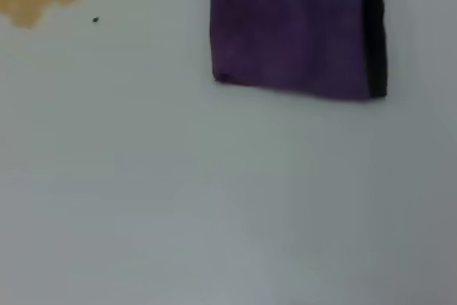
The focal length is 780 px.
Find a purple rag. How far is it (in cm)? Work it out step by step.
Location: (296, 26)
Edge pixels: (211, 1), (382, 8)
Apparent span = sqrt((382 - 211)^2 + (8 - 1)^2) = 171 px
Real span: about 11.0 cm
Distance from the camera = focal length * real span / apparent span = 780 * 11.0 / 171 = 50.2 cm
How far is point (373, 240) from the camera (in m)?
0.460
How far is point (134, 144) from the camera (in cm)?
49.0
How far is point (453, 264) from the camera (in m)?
0.452
